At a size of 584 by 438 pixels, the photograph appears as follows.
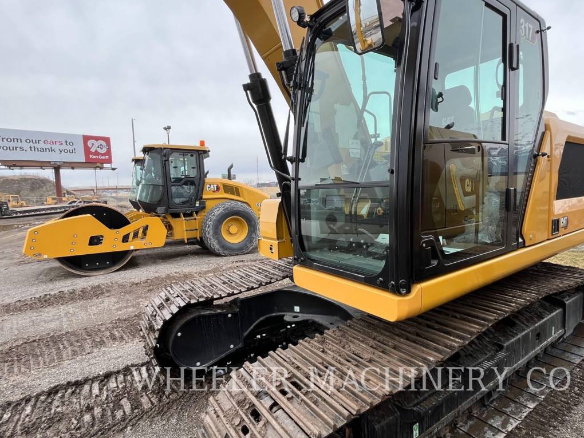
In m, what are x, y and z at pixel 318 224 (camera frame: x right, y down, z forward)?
(0.17, 0.03, 2.23)

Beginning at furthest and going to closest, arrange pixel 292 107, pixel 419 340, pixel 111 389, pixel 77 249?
pixel 77 249 > pixel 111 389 > pixel 292 107 > pixel 419 340

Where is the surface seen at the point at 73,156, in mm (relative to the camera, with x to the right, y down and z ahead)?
(-21772, -6334, 41330)

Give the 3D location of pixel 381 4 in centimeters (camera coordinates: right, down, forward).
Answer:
(39, -93, 160)

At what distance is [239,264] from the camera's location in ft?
23.6

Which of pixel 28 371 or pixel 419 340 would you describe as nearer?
pixel 419 340

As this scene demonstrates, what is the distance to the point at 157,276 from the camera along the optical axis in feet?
22.1

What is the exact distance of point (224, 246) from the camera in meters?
8.09

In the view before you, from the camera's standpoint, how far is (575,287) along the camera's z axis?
10.0ft

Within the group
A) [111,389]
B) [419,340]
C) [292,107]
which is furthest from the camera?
[111,389]

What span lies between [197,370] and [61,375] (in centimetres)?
127

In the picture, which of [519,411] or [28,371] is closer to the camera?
[519,411]

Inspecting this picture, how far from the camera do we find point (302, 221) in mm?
2336

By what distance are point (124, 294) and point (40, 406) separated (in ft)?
9.33

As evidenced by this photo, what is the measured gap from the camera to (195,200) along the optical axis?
8.03m

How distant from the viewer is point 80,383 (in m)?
3.20

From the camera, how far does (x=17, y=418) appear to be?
2.83 meters

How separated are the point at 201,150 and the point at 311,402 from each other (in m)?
7.12

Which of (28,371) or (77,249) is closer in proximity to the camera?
(28,371)

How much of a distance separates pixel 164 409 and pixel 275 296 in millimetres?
1061

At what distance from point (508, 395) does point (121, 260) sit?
6832 millimetres

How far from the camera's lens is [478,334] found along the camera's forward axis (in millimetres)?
1811

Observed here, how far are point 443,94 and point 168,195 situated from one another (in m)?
6.66
